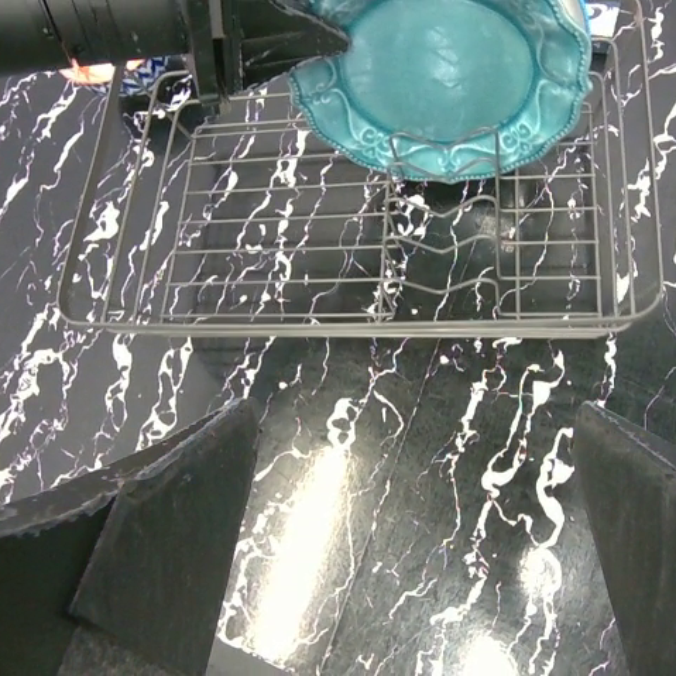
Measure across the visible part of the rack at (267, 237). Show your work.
True size: about 54.0 cm
Edge pixels: (82, 203), (654, 165)
Apparent size = sqrt((654 - 82)^2 + (203 - 165)^2) = 573 px
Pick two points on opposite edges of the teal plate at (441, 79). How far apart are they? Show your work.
True size: about 19.6 cm
Edge pixels: (292, 90), (589, 90)
Apparent size = 589 - 292 = 297 px
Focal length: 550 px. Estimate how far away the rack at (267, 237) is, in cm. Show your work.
Distance = focal length * true size / apparent size = 550 * 54.0 / 573 = 51.8 cm
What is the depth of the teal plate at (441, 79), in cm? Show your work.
Distance = focal length * true size / apparent size = 550 * 19.6 / 297 = 36.3 cm
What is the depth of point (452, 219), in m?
0.482
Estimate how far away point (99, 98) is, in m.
0.587
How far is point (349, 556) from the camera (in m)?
0.416
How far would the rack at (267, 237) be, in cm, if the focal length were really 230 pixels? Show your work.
Distance = focal length * true size / apparent size = 230 * 54.0 / 573 = 21.7 cm
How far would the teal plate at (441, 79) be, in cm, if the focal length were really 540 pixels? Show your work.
Distance = focal length * true size / apparent size = 540 * 19.6 / 297 = 35.6 cm
